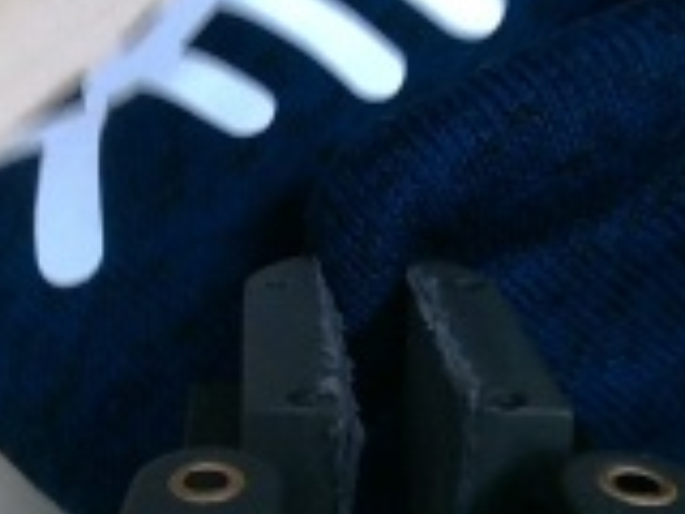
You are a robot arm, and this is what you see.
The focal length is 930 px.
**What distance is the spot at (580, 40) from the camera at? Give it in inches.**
4.5 inches.

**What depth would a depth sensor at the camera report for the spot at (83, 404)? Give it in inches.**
4.5 inches.

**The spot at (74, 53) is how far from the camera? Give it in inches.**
7.9 inches.

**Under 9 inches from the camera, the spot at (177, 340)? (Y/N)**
Y.

